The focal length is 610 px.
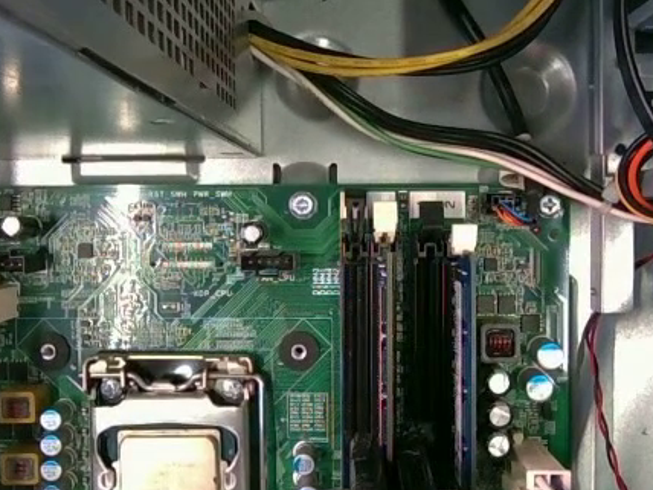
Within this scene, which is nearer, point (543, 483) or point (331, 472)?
point (543, 483)

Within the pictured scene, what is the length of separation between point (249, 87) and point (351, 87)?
0.03 meters

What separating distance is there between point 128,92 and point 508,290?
0.12 metres

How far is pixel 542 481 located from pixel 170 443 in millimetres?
103

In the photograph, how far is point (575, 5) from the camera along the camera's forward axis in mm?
178

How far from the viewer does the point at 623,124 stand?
17.6 centimetres

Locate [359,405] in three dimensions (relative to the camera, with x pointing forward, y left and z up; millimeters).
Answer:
(160, -9, -42)

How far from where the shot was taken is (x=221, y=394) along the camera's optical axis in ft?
0.59

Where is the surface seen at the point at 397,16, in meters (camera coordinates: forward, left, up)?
(0.183, -0.022, 0.071)

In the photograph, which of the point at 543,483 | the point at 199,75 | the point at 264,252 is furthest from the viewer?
the point at 264,252

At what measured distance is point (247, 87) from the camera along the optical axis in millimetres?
166

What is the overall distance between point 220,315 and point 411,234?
0.200 ft

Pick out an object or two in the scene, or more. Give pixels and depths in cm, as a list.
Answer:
- green motherboard (154, 248): 18.1 cm

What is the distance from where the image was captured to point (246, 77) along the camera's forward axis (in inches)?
6.42

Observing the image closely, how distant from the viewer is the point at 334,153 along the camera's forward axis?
185 mm

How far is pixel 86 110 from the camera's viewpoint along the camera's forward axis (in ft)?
0.34

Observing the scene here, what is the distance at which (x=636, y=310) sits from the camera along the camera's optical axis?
188 millimetres

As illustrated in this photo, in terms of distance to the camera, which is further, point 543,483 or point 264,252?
point 264,252
